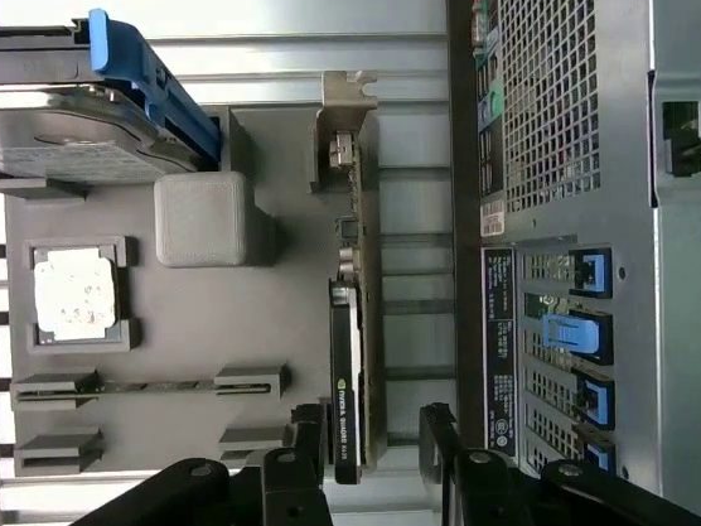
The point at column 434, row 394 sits 11.8 inches from the camera.
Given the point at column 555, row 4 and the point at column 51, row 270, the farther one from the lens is the point at column 51, row 270.
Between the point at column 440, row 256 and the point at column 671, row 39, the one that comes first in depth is the point at column 671, row 39.
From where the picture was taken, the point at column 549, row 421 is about 9.5 inches away.
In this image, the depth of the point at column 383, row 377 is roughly 11.8 inches.
